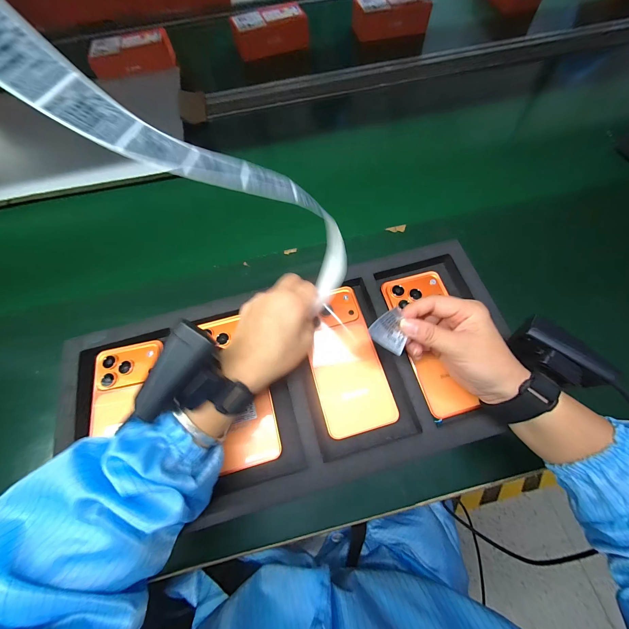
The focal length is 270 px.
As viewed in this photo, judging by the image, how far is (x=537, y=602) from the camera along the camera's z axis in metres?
0.812

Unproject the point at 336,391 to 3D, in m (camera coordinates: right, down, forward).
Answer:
(0.024, 0.084, 0.294)

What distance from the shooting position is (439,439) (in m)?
0.261

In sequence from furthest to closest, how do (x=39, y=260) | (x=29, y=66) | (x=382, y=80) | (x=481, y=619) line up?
(x=39, y=260), (x=382, y=80), (x=481, y=619), (x=29, y=66)

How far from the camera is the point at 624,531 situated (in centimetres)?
19.9

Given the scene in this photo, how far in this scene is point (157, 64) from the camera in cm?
66.7

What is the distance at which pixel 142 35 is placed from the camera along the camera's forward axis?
0.671 meters

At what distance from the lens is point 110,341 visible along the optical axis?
30.6 centimetres

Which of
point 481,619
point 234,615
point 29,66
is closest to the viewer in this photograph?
point 29,66

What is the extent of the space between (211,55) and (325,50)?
52.4 cm

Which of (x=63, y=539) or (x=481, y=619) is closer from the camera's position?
(x=63, y=539)

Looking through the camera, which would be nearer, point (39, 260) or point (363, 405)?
point (363, 405)

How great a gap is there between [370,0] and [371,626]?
3.832ft

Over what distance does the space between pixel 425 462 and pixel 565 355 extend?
19.8 centimetres

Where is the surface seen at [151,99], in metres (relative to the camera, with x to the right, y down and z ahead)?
(-0.368, -0.485, 0.607)

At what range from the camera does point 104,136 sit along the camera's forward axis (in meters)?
0.162

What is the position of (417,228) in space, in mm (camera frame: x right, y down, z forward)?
(179, -150, 467)

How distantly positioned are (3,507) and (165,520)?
0.342 feet

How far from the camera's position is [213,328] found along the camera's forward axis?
1.043ft

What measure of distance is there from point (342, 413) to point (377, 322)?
0.110 meters

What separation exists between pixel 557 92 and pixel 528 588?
197.9cm

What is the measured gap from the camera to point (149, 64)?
65.9 cm
